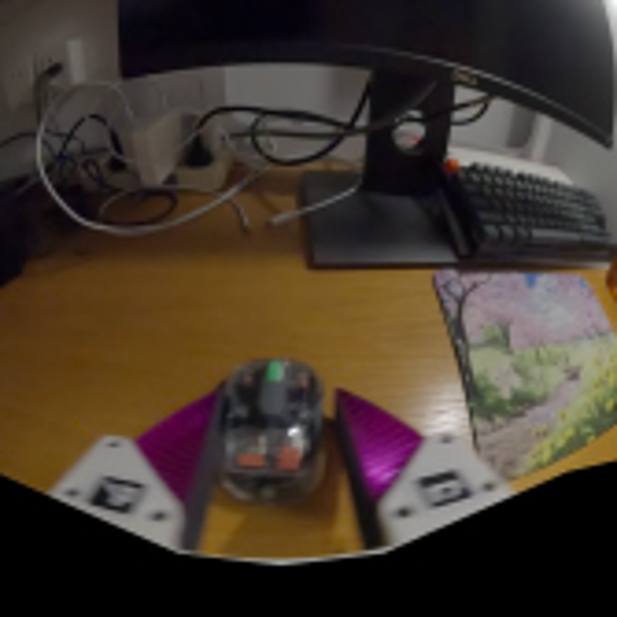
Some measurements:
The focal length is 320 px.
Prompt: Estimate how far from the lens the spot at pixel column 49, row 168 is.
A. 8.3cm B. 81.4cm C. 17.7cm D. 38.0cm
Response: D

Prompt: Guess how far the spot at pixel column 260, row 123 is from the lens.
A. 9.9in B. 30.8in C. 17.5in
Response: C

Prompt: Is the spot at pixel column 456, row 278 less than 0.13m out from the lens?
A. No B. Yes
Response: A

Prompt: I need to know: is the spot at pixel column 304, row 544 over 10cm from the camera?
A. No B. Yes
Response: B

